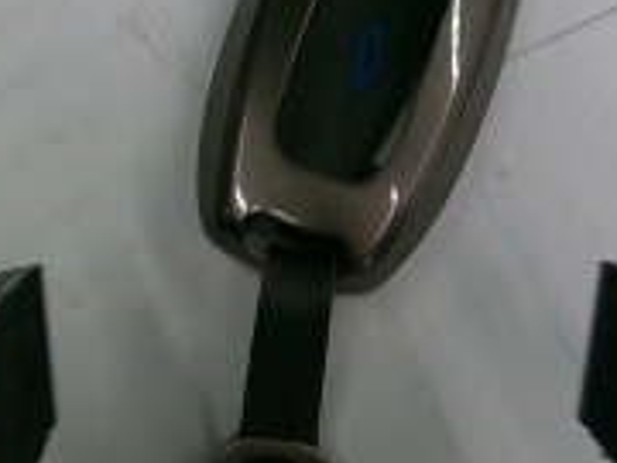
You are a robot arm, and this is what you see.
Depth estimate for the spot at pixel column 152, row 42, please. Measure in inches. around 5.0 inches
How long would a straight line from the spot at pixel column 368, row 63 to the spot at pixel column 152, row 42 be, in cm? around 3.8 centimeters
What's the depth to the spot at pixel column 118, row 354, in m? around 0.116 meters
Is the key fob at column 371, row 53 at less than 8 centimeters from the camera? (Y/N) N
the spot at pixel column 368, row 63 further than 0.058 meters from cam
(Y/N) Y
